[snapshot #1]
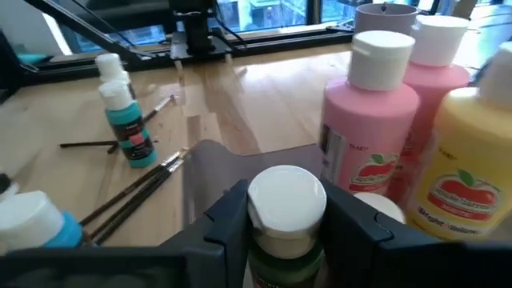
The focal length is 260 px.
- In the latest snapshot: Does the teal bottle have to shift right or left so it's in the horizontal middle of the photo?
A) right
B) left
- A)
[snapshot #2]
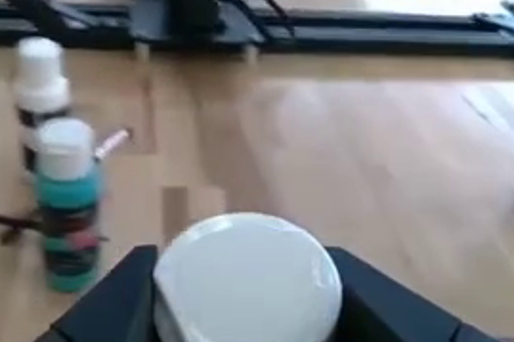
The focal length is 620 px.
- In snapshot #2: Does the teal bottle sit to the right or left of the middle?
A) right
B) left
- B)
